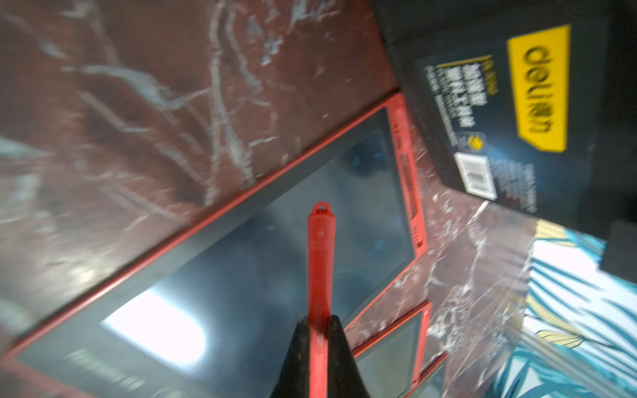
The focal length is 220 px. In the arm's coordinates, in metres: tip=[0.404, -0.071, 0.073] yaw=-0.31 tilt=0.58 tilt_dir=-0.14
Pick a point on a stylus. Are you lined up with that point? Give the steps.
Stylus: at (320, 262)
Where the gripper would land: (273, 261)
Offset right in the image ≈ -0.001 m
Offset up in the image ≈ 0.033 m
Image right, in the arm's axes = (cos(yaw), sin(yaw)) = (cos(-0.31), sin(-0.31)) = (0.952, -0.305)
Image up, in the arm's axes = (-sin(yaw), cos(yaw)) = (0.305, 0.952)
Move = offset right × image right + offset up × image up = -0.001 × (0.952, -0.305) + 0.033 × (0.305, 0.952) = (0.009, 0.032) m
New position = tip + move = (0.404, -0.071) + (0.009, 0.032) = (0.413, -0.039) m
Length of the move = √(0.009² + 0.032²) = 0.033 m
Lined up (within 0.02 m)? 0.033 ≥ 0.02, so no
